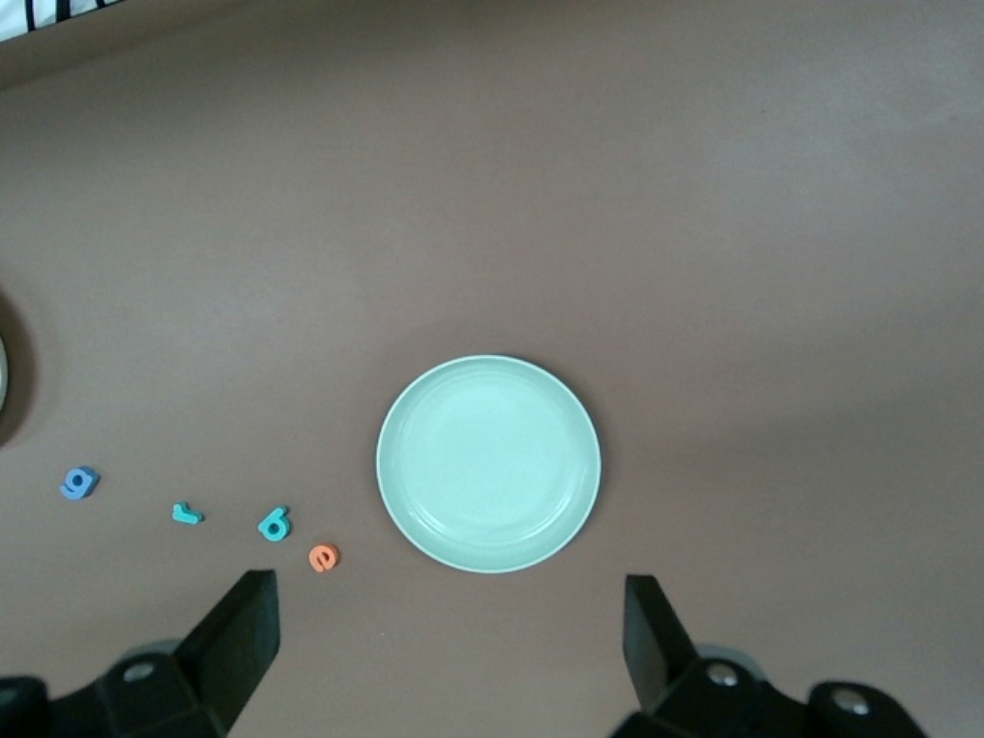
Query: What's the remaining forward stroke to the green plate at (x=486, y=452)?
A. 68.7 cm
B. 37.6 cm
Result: B.
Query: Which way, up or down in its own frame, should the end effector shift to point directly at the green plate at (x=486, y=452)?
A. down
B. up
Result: A.
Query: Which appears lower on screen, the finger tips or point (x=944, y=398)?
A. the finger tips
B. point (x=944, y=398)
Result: A.
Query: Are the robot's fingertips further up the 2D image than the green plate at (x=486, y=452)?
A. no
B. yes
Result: A.
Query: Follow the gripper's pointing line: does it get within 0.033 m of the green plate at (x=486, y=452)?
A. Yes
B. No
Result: B.
